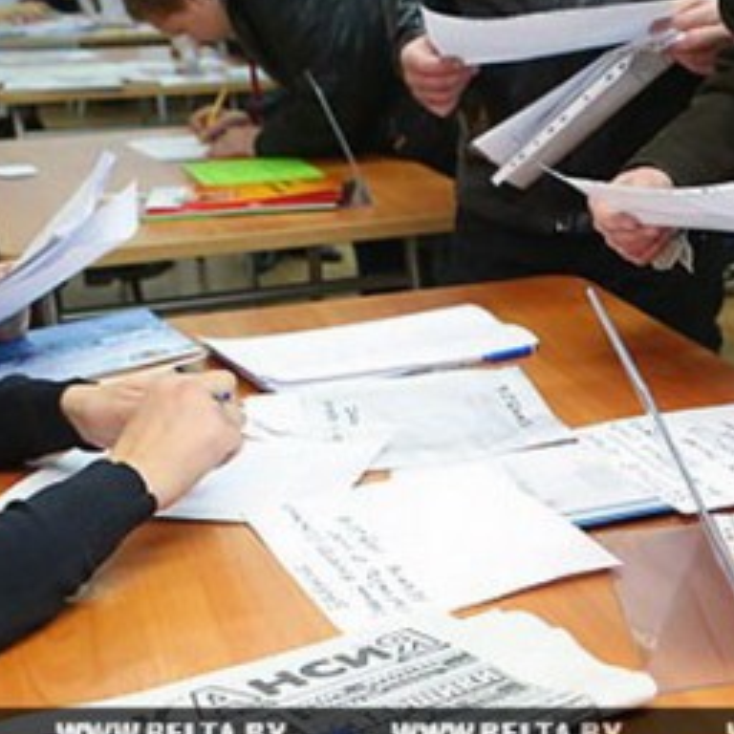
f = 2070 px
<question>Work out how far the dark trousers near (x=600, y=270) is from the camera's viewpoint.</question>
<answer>Its depth is about 2.55 m.</answer>
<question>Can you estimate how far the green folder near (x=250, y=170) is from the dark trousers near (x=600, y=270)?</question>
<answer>Looks like 1.01 m.</answer>
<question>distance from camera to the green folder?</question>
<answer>That's 3.35 m.</answer>
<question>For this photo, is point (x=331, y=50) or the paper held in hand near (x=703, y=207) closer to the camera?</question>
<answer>That would be the paper held in hand near (x=703, y=207).</answer>
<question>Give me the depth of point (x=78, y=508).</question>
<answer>Its depth is about 1.55 m.</answer>
